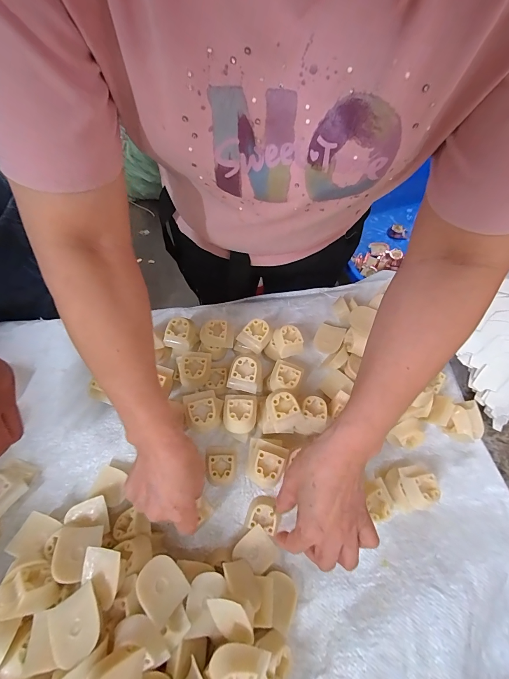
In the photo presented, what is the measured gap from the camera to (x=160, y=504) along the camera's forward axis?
288mm

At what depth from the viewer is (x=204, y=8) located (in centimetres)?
15.9

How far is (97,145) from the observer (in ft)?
0.642

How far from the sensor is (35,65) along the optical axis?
0.160 meters

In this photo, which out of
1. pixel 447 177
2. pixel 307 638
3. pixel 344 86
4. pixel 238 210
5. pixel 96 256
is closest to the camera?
pixel 344 86

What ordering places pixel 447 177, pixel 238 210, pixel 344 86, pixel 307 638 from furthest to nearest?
pixel 307 638 > pixel 238 210 > pixel 447 177 > pixel 344 86

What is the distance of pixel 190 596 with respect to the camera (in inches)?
11.29

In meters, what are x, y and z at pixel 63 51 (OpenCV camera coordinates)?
(-0.102, -0.154, 0.163)

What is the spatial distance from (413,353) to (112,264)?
25.6cm

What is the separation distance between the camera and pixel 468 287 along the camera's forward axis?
230mm

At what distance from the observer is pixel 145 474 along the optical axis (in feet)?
0.970

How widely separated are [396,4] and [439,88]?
48 millimetres

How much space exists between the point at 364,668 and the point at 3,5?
0.558m

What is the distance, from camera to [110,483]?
14.31 inches

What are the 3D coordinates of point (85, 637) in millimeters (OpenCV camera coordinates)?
(-135, 238, 243)

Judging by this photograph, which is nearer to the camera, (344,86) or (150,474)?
(344,86)

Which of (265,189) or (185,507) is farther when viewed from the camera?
(185,507)

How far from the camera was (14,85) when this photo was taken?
0.163 m

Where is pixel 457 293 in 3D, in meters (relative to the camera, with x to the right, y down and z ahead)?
(0.155, -0.035, 0.232)

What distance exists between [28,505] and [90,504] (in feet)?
0.317

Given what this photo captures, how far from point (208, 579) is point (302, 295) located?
0.383m

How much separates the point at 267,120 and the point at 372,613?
469 millimetres

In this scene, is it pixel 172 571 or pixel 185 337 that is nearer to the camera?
pixel 172 571
